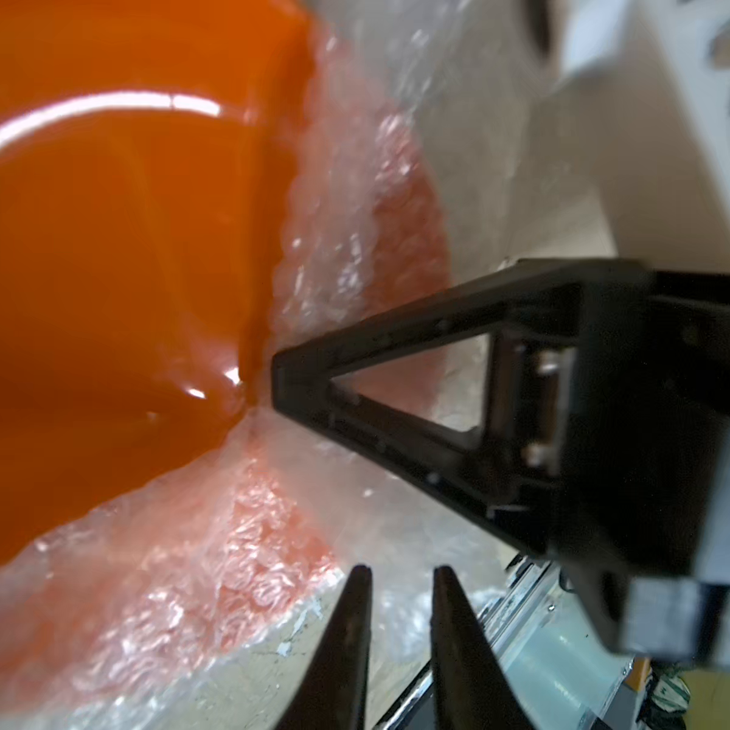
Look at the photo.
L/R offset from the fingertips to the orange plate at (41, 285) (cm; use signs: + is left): +7.2
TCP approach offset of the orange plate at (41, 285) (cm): 1.6
